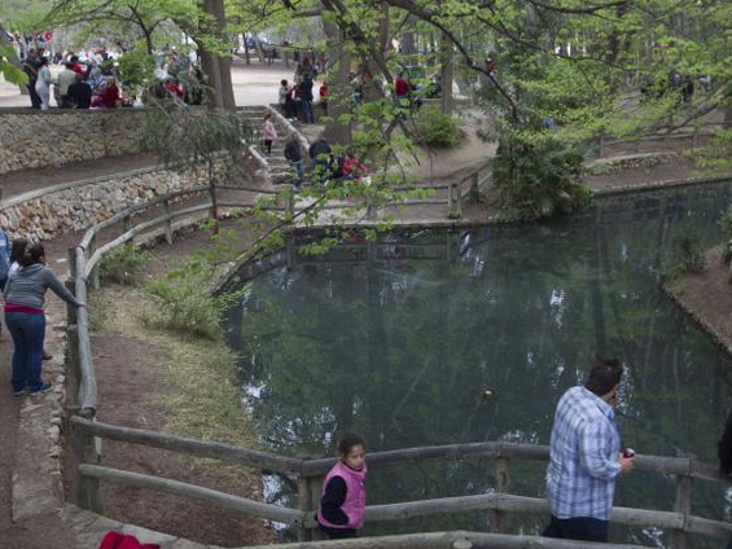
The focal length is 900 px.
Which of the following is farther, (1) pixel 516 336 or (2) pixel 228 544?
(1) pixel 516 336

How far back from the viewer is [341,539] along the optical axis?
4.92 meters

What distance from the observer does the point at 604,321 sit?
14556 millimetres

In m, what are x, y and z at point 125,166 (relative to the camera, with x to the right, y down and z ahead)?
(-5.16, -2.33, 20.20)

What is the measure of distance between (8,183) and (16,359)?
9507mm

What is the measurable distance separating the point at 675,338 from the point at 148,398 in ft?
26.1

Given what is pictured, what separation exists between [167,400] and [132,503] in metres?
2.54

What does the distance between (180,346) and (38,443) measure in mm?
4762

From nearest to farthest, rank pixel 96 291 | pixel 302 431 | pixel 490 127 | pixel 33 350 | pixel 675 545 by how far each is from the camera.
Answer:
pixel 675 545
pixel 33 350
pixel 302 431
pixel 96 291
pixel 490 127

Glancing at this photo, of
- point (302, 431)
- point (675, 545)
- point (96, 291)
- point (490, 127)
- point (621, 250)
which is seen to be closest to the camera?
point (675, 545)

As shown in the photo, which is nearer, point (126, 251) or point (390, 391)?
point (390, 391)

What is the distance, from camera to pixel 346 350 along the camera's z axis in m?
13.5

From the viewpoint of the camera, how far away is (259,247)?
8.00 m

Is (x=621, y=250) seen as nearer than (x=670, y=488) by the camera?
No

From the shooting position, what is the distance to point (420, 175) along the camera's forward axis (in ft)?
73.2

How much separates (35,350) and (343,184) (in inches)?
135

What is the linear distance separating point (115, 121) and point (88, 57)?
846cm

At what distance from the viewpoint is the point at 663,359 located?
1273 cm

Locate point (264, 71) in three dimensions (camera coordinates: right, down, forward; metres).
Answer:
(-4.86, -9.95, 45.29)

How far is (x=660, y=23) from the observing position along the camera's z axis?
28.8 ft

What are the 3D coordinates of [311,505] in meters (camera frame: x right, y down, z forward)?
(-0.33, 1.44, 5.61)

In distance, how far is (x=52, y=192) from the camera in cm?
1642

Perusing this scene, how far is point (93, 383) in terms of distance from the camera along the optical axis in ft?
24.7
